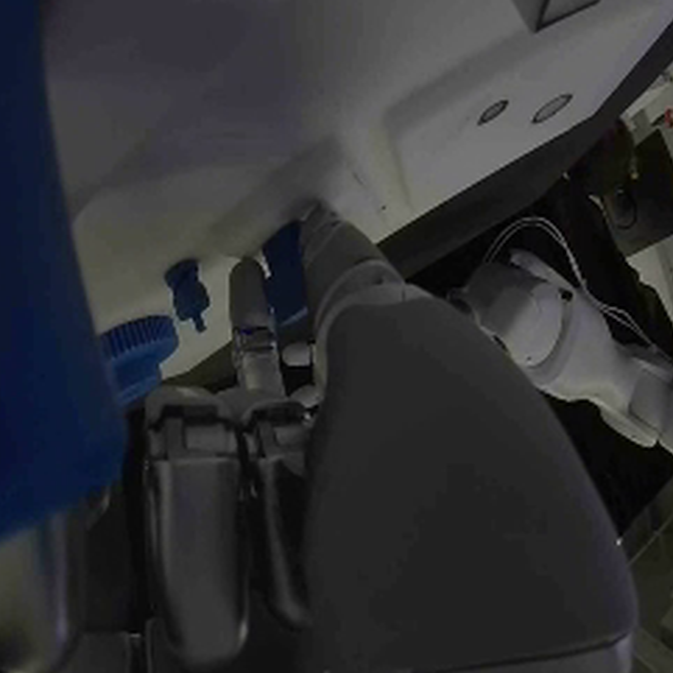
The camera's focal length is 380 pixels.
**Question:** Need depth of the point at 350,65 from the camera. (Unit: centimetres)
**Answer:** 8.4 centimeters

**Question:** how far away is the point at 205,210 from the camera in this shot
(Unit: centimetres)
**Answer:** 11.4 centimeters

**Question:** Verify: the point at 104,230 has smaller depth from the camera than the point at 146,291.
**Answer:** Yes

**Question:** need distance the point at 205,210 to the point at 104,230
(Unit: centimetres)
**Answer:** 3.3 centimeters

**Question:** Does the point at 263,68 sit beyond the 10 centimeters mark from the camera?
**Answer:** No

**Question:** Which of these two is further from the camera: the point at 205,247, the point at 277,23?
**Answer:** The point at 205,247

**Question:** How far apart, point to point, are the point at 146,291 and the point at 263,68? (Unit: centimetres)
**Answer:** 9.5 centimeters

